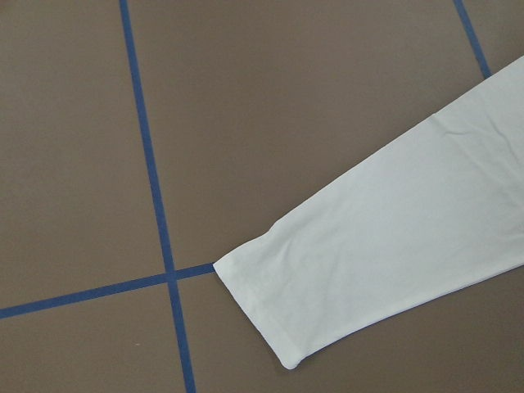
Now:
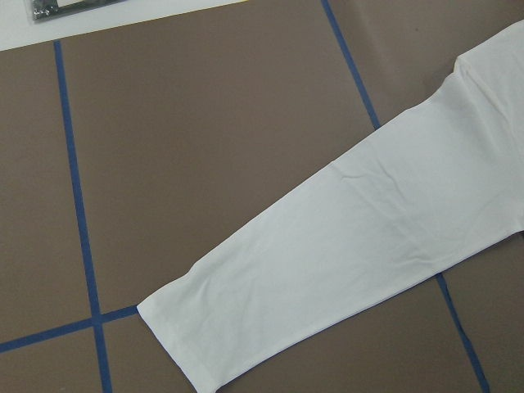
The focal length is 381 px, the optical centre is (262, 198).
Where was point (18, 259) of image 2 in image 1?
[88, 208]
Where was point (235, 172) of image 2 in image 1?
[321, 123]
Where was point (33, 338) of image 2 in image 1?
[105, 291]
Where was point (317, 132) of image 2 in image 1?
[417, 80]
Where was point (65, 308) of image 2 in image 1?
[137, 262]
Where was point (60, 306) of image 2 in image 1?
[133, 260]
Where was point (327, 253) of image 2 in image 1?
[426, 219]
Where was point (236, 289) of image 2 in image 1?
[321, 253]
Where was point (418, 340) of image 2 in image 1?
out of view
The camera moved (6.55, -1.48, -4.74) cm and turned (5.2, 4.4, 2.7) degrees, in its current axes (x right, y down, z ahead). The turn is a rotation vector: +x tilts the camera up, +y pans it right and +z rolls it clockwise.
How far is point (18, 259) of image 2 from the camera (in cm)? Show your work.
In image 1: (88, 208)
Lens distortion: small
Corrected for the turn = (88, 208) rotated by (-5.2, -4.4, -2.7) degrees = (51, 253)
Shift in x = 51 - 18 = 33 px
Pixels from centre = 51 - 262 = -211 px
Depth = (focal length * move right - pixels from centre * move ahead) / shift = (381 * 6.55 - (-211) * (-4.74)) / 33 = (2495.55 - 1000.14) / 33 = 1495.41 / 33 = 45.3 cm
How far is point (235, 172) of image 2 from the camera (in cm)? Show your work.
In image 1: (321, 123)
Lens distortion: small
Corrected for the turn = (321, 123) rotated by (-5.2, -4.4, -2.7) degrees = (288, 157)
Shift in x = 288 - 235 = 53 px
Pixels from centre = 288 - 262 = 26 px
Depth = (focal length * move right - pixels from centre * move ahead) / shift = (381 * 6.55 - 26 * (-4.74)) / 53 = (2495.55 - (-123.24)) / 53 = 2618.79 / 53 = 49.4 cm
